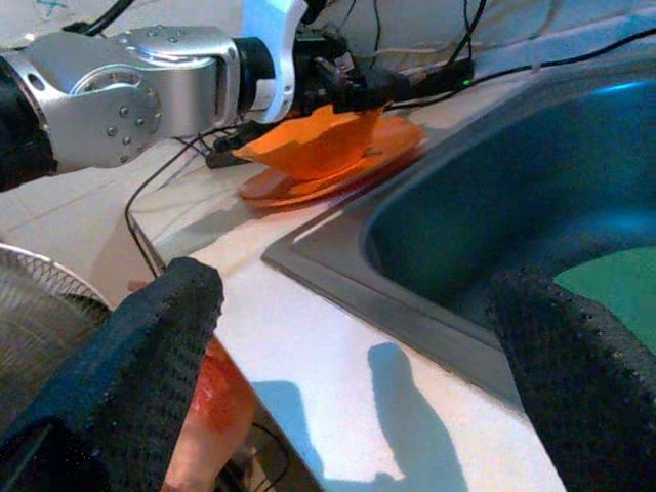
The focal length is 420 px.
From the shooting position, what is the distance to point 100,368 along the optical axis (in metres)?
0.062

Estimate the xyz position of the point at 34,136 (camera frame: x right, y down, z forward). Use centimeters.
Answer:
(-14.6, -5.2, 20.6)

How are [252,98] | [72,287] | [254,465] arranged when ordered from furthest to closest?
[254,465] > [72,287] > [252,98]

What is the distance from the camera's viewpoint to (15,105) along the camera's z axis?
199 mm

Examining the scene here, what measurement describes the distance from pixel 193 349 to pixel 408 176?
33.4cm

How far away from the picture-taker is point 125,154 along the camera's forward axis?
0.784ft

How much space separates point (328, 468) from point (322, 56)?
10.51 inches

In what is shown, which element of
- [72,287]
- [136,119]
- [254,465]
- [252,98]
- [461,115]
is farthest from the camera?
[254,465]

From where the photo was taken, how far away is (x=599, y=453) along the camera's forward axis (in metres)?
0.066

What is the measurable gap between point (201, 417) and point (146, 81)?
43.6cm

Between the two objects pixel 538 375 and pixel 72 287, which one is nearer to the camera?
pixel 538 375

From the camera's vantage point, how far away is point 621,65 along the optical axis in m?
0.414

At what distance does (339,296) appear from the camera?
25.5cm

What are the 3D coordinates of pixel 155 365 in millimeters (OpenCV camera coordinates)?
(-29, 21, 70)

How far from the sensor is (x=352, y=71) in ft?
1.048

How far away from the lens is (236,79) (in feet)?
0.877

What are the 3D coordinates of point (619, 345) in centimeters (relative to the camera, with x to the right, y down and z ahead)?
(4.7, 1.7, 6.5)

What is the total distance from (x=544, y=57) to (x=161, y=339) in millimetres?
596

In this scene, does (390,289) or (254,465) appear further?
(254,465)

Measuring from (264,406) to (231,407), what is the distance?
0.386 m

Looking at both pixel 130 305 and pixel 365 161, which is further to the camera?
pixel 365 161

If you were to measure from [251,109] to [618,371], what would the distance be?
273 millimetres

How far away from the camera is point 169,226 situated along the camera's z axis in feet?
1.936
